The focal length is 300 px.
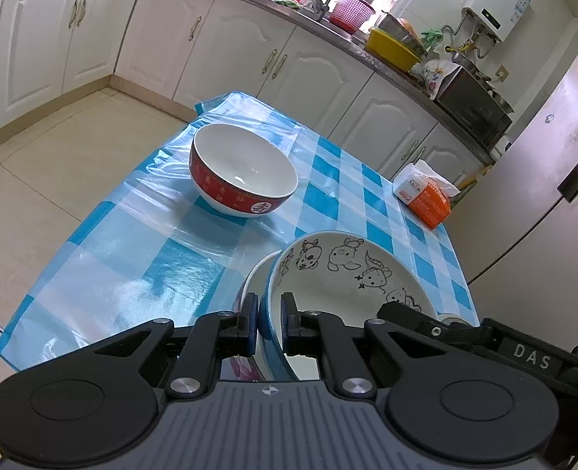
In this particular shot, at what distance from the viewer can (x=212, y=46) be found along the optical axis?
102.7 centimetres

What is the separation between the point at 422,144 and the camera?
1.227 m

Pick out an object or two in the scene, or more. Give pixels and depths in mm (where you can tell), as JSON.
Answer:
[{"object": "white bowl", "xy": [250, 283]}, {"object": "counter", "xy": [139, 255], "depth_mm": 189}]

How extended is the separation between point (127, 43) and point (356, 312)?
147.2cm

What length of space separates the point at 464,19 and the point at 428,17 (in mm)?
230

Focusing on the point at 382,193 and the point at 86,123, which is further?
the point at 86,123

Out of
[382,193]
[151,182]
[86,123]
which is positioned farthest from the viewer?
[86,123]

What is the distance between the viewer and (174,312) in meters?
0.178

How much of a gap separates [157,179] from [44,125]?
1.105m

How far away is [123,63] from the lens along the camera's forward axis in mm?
1067

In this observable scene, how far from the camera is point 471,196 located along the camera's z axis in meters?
0.983

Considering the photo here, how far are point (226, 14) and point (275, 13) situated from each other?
0.200 meters

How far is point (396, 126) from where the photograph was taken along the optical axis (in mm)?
1190

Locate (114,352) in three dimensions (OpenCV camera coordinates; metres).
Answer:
(-0.051, 0.035, 0.071)

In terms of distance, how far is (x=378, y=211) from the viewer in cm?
46.0

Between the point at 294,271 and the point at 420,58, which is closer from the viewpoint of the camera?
the point at 294,271

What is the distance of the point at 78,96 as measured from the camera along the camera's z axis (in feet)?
3.252

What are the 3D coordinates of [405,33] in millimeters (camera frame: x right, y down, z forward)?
(489, -819, 930)
